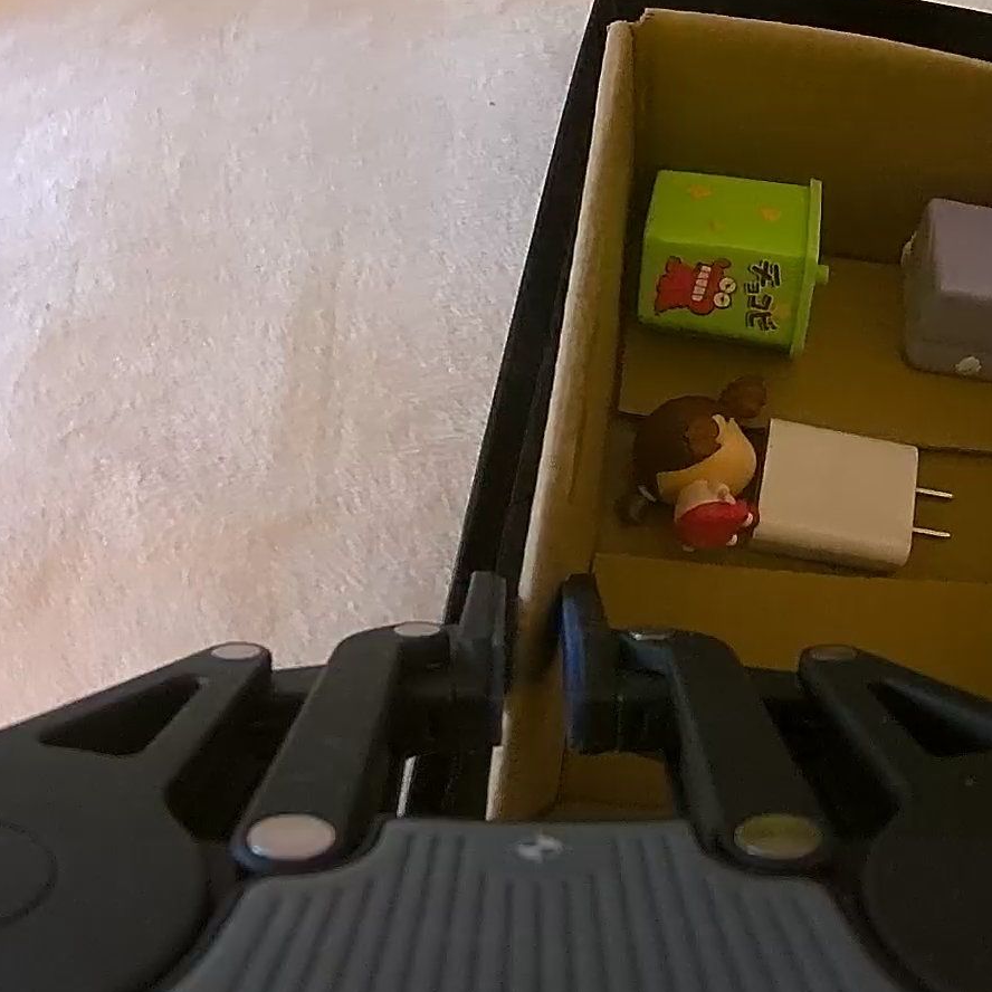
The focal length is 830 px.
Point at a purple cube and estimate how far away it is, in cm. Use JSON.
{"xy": [982, 291], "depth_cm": 21.0}
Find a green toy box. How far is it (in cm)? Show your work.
Position in the image: (725, 266)
Edges: (641, 249), (820, 270)
Size in the image = √((820 - 641)² + (270 - 249)²) = 180 px
Real size ≈ 4.9 cm
Distance = focal length × real size / size in the image = 830 × 4.9 / 180 = 22.6 cm
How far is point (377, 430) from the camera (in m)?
0.268
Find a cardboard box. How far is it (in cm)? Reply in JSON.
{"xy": [580, 342], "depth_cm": 16.1}
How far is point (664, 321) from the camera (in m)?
0.231
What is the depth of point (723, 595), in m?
0.218
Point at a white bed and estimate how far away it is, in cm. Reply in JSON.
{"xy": [156, 230], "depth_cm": 32.1}
